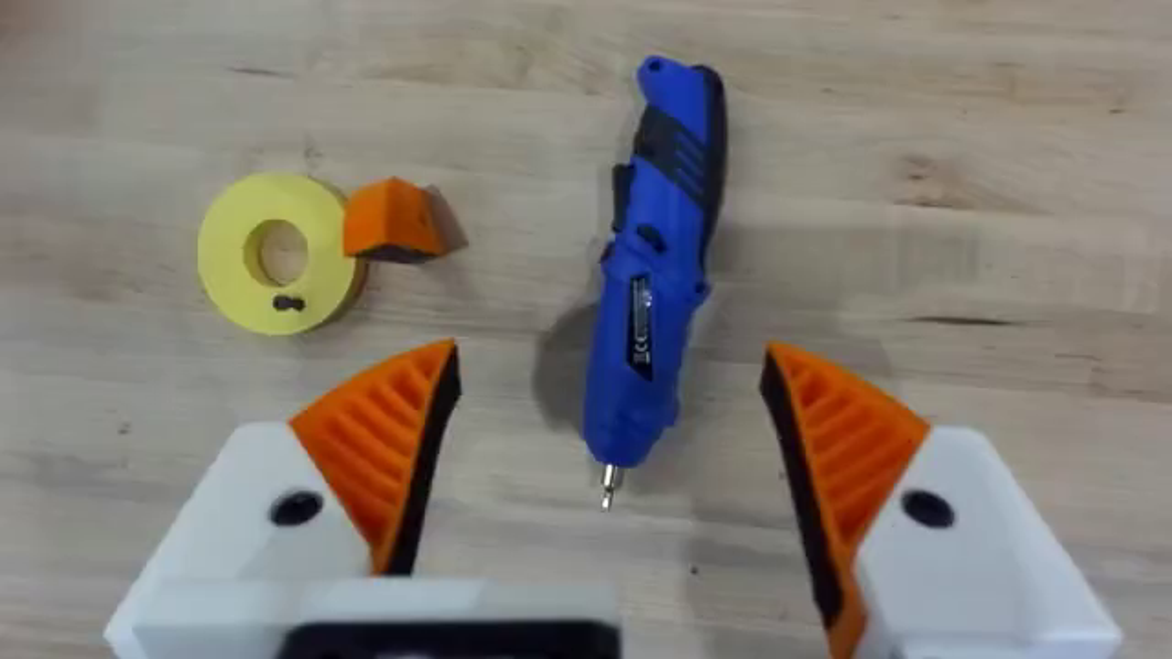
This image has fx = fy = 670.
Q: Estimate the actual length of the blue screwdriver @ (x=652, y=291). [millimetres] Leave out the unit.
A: 199
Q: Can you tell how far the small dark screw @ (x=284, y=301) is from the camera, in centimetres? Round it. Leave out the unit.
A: 36
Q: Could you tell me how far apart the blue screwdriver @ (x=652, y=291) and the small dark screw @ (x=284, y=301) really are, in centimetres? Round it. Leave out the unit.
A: 20
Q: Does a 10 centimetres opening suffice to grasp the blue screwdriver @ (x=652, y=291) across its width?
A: Yes
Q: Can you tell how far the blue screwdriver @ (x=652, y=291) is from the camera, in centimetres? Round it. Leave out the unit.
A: 32
